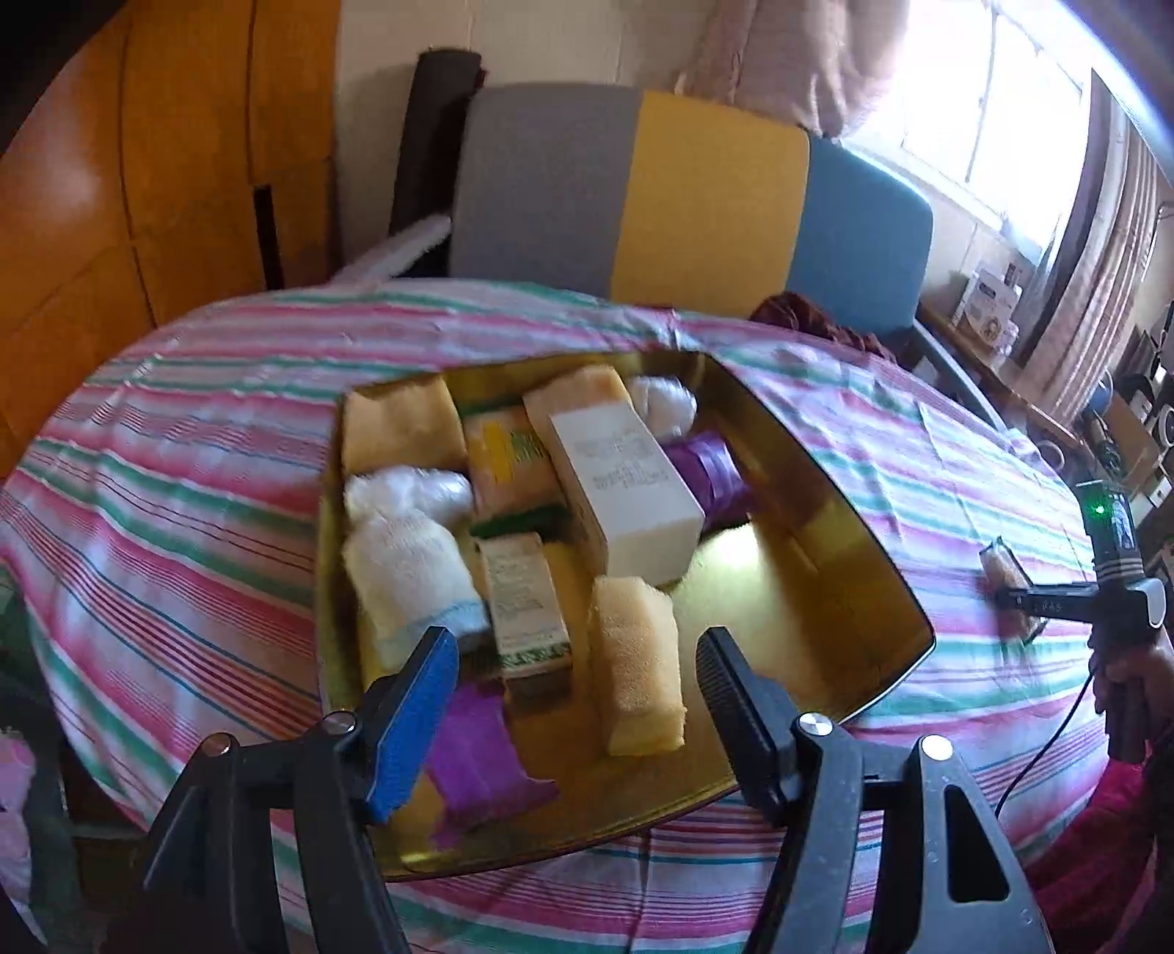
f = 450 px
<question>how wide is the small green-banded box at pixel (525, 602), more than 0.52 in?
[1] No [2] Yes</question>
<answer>[2]</answer>
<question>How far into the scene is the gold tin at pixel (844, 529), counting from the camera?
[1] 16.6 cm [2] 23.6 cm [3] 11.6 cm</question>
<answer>[2]</answer>
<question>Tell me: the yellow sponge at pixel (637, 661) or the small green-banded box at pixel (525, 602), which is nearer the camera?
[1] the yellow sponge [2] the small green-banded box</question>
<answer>[1]</answer>
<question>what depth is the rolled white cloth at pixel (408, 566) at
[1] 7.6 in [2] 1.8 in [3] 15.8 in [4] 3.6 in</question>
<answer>[1]</answer>
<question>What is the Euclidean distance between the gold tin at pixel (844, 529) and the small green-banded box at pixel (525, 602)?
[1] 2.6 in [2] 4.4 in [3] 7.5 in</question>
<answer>[3]</answer>
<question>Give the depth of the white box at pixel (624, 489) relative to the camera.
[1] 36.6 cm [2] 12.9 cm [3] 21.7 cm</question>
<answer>[3]</answer>
